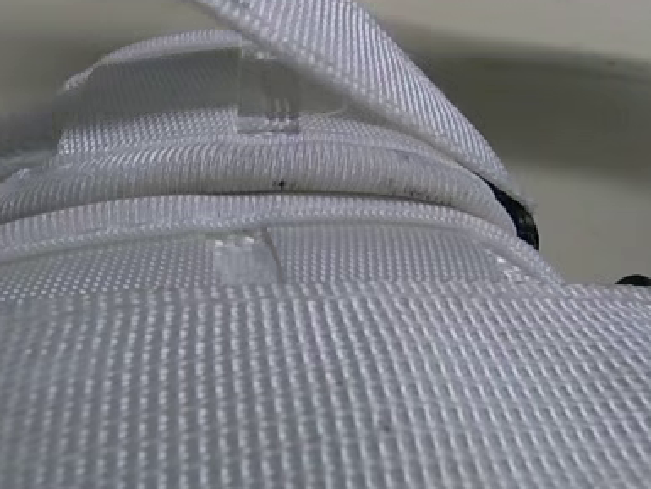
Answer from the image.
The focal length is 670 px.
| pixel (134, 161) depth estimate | 0.079 meters |
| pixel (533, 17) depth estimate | 0.257 meters |
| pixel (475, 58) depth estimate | 0.225 meters |
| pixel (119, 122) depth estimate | 0.084 meters |
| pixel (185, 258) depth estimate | 0.068 meters |
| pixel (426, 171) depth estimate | 0.082 meters |
